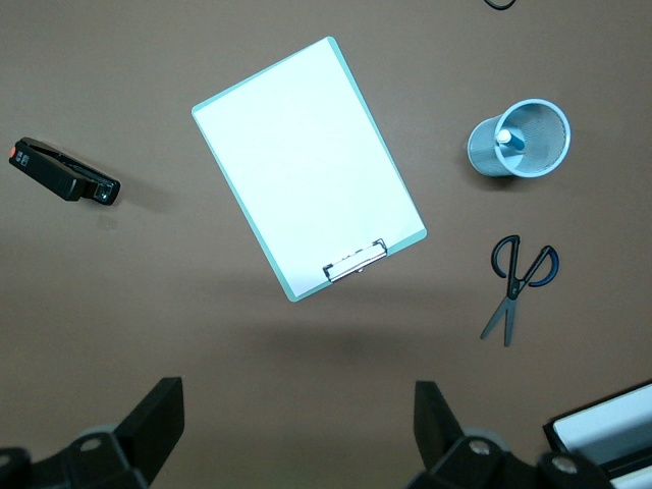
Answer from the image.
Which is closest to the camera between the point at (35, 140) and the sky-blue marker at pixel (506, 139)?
sky-blue marker at pixel (506, 139)
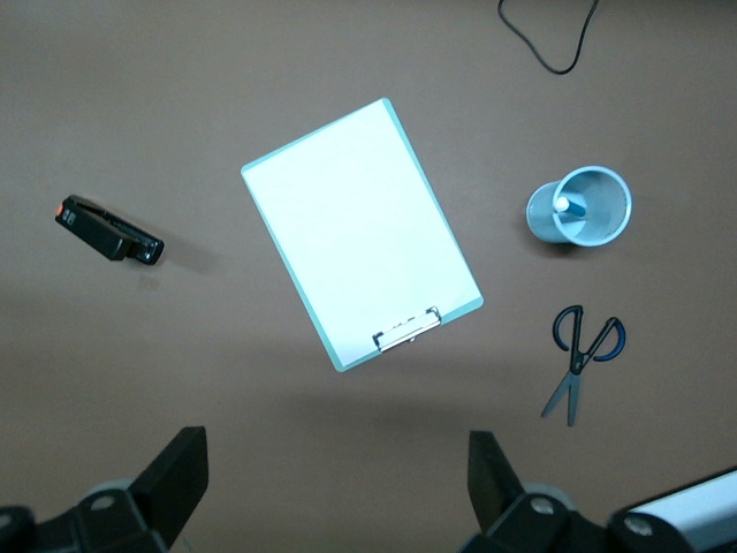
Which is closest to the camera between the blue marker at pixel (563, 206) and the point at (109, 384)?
blue marker at pixel (563, 206)
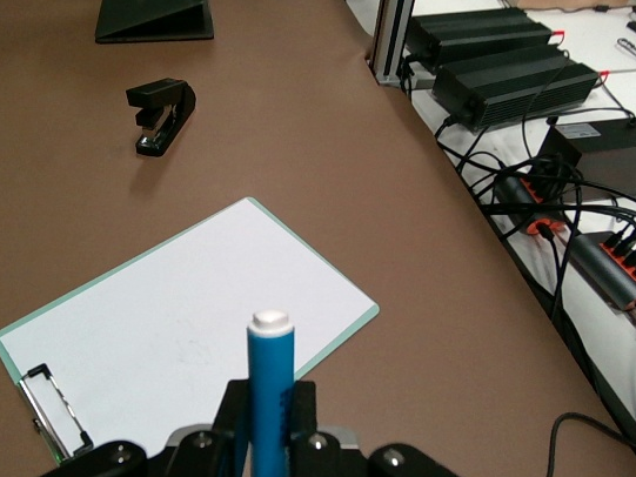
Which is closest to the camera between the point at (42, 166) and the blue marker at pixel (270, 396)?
blue marker at pixel (270, 396)
